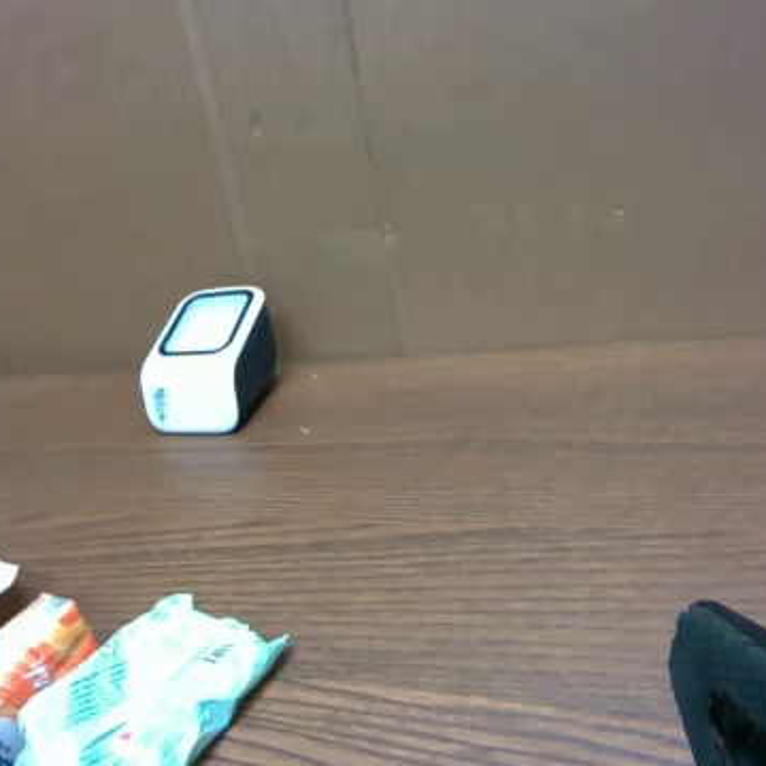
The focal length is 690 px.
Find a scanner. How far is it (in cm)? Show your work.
Location: (209, 358)
Edges: (145, 360), (277, 360)
Apparent size = 277 - 145 = 132 px
Actual size ≈ 11.6 cm
Depth = focal length · actual size / apparent size = 690 · 11.6 / 132 = 60.6 cm
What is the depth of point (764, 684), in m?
0.07
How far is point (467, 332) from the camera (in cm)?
64.0
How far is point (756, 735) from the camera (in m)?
0.08
